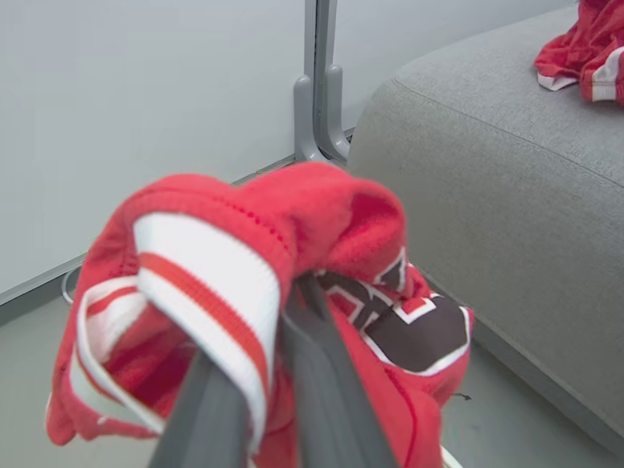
Find the real distance, not the image one, between the spot at pixel (412,375) and the spot at pixel (617,6). Give it in inches.

approximately 16.9 in

What's the camera depth reading for the spot at pixel (1,166)? Give it in inches.

approximately 18.7 in

Compute the depth of the spot at pixel (617,6) in camera coordinates. Give it in inches.

approximately 14.3 in

